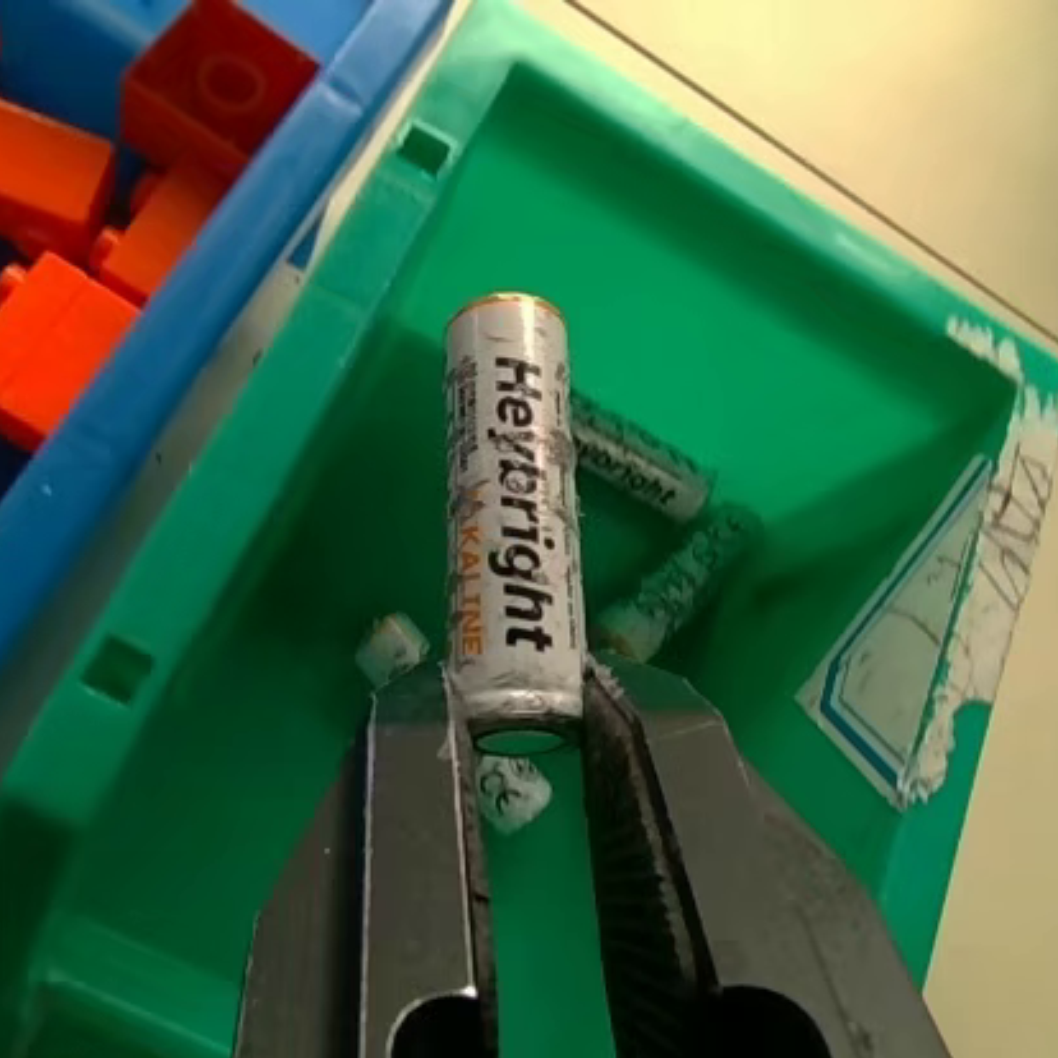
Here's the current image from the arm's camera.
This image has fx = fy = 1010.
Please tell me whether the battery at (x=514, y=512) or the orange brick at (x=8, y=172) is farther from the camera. Out of the battery at (x=514, y=512) and the orange brick at (x=8, y=172), the one further from the camera is the orange brick.
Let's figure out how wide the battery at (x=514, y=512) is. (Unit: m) Edge to edge, the battery at (x=514, y=512) spans 0.014 m.
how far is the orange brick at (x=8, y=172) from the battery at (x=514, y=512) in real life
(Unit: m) Between the battery at (x=514, y=512) and the orange brick at (x=8, y=172), the distance is 0.133 m.
